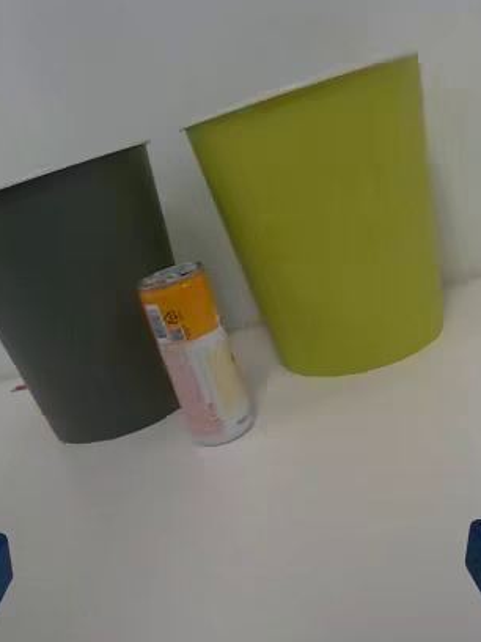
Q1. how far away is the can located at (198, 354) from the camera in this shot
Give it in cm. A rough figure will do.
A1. 45 cm or so.

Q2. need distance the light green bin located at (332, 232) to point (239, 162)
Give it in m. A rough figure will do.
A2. Around 0.09 m, point to point.

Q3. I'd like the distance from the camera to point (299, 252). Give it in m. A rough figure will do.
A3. Close to 0.48 m.

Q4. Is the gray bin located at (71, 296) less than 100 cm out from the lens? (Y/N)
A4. Y

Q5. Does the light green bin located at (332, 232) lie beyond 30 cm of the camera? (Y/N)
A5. Y

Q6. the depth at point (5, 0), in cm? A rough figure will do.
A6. About 64 cm from the camera.

